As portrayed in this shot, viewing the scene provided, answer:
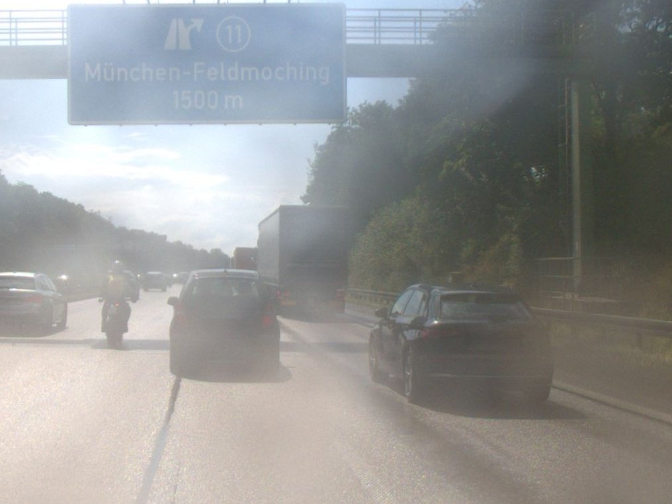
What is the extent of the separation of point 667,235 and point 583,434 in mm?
23360

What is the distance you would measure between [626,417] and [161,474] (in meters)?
6.10

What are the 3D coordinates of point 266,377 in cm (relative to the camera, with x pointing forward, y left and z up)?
(1623, 106, -182)

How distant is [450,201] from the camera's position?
63.2 metres

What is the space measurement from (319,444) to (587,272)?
23425 millimetres

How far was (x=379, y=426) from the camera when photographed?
11.3 m

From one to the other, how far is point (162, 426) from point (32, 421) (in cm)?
132

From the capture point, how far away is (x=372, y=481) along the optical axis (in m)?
8.03

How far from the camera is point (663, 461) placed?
9.20m

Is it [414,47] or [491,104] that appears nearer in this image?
[414,47]

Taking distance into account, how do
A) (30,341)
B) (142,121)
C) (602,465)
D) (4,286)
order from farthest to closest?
(142,121)
(4,286)
(30,341)
(602,465)

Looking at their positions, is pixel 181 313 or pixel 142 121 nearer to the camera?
pixel 181 313

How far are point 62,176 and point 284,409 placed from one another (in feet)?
65.2

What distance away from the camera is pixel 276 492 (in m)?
7.65

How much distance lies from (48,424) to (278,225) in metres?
28.8

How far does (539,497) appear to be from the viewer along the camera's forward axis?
25.3 feet

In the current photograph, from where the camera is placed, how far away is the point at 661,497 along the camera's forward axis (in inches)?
305

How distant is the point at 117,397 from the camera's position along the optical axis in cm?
1313

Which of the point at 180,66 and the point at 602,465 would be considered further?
the point at 180,66

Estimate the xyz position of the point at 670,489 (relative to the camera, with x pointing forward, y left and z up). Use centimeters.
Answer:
(811, -246, -167)

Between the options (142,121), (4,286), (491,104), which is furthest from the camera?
(491,104)

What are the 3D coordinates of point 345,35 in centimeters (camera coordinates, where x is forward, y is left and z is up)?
(3099, -26, 595)

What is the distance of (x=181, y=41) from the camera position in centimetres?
3044
